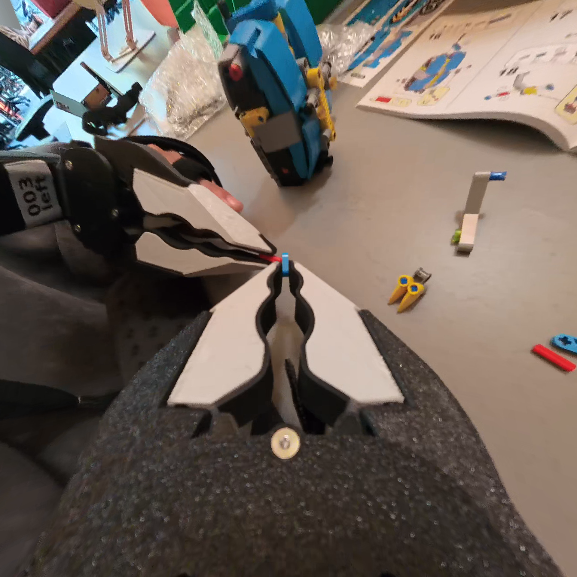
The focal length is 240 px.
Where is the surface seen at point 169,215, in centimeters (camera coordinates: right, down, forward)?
(-7.7, -4.7, 15.6)

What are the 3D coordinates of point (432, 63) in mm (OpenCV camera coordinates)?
(138, -216, 232)

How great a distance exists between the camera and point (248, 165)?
29.6 centimetres

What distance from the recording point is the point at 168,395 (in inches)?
2.57

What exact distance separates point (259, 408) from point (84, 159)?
0.626ft

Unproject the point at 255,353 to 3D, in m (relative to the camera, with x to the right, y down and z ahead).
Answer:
(-0.011, 0.021, 0.077)

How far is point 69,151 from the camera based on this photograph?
0.519 ft

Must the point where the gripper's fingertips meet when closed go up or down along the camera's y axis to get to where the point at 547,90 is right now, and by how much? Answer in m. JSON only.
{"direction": "up", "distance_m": 0.117}

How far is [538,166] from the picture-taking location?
0.164 meters

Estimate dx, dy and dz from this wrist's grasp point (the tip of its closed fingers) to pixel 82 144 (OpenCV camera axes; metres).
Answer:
(-0.144, -0.086, 0.017)

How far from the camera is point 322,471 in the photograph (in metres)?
0.047

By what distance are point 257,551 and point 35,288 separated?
297 millimetres

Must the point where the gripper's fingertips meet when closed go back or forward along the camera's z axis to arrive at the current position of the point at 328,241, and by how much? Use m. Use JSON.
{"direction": "forward", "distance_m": 0.056}

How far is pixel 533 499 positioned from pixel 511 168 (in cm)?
19.6

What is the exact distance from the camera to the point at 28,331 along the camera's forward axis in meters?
0.202

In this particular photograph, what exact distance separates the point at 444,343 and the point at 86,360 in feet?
0.954

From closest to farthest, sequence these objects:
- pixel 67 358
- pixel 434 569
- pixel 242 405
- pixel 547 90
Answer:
1. pixel 434 569
2. pixel 242 405
3. pixel 547 90
4. pixel 67 358

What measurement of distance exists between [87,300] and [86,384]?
0.333 feet

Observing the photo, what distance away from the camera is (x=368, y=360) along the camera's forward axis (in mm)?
75

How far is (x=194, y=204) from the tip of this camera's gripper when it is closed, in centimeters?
6.8

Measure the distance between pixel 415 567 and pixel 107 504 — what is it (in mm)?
52

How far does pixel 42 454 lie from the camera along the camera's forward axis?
0.172 meters

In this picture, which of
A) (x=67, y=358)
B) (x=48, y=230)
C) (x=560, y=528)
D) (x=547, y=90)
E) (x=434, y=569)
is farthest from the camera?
(x=48, y=230)

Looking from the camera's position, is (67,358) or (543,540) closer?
(543,540)

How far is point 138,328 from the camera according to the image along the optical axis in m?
0.228

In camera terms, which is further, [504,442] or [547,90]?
[547,90]

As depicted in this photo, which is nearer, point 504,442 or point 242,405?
point 242,405
